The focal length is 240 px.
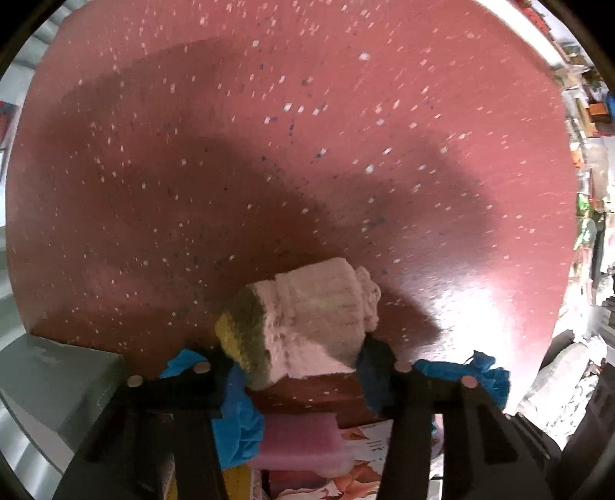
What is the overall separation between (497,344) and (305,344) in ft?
0.70

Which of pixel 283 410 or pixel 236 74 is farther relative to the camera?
pixel 283 410

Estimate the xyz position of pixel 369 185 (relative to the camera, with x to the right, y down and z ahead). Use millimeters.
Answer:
(38, -43, 124)

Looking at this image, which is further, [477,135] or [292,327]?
[477,135]

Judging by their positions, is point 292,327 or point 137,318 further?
point 137,318

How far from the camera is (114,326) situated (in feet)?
0.42

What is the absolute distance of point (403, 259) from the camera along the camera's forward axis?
0.442 ft

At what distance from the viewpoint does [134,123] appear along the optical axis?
10.1 centimetres

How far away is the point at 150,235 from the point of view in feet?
0.39

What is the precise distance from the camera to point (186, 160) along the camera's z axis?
11.2 centimetres

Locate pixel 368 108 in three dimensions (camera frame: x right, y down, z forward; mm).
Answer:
(39, -90, 113)

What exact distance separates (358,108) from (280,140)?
0.05 m

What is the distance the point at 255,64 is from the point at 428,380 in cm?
17.8

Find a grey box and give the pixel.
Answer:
(50, 377)

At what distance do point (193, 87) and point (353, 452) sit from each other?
0.28 metres

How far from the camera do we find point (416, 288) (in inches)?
5.51

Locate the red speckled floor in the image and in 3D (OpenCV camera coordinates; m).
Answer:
(269,134), at (-0.017, -0.069, 0.113)

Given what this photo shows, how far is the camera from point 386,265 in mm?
135

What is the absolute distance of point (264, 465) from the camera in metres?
0.11
